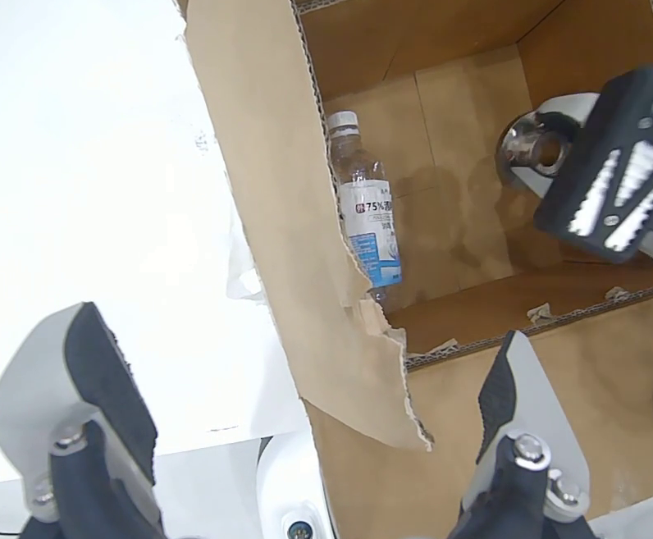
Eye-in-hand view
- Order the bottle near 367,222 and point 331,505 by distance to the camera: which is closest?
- Point 331,505
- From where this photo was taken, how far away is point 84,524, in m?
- 0.059 metres
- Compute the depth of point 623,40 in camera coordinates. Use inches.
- 11.6 inches
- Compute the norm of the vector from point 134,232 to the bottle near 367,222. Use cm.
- 23.4 centimetres
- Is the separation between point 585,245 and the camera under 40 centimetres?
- Yep
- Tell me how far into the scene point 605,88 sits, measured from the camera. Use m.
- 0.175 metres
